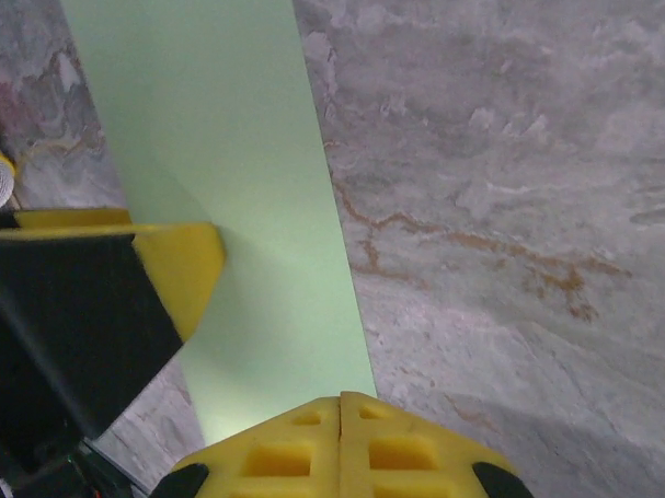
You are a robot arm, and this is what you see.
Which sits closer to the camera, the paper at x=237, y=145 or point x=507, y=189, in this frame? Answer: Point x=507, y=189
Which sits closer to the camera, point x=11, y=279 or point x=118, y=117, in this frame? Answer: Point x=11, y=279
Which sits closer to the camera, point x=329, y=355 or point x=118, y=315, in this frame? Answer: Point x=118, y=315
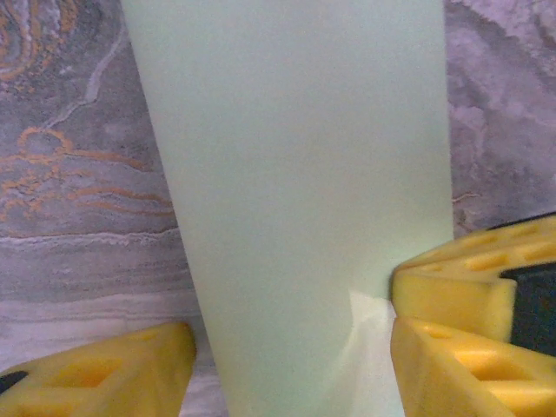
Which sits closer to the camera, point x=119, y=132 or point x=411, y=77, in this frame? Answer: Point x=119, y=132
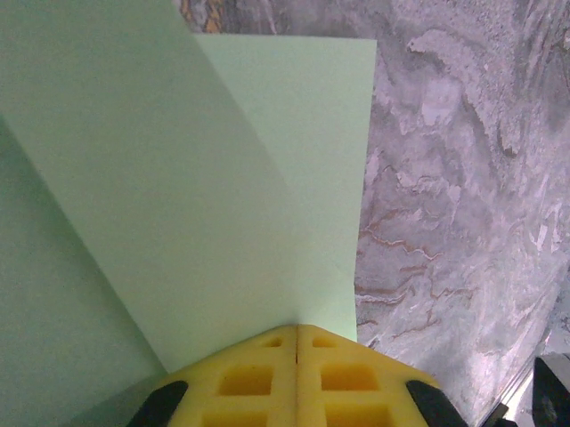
Which sits closer to the camera, point x=446, y=361 or the paper at x=223, y=178, in this frame? Answer: The paper at x=223, y=178
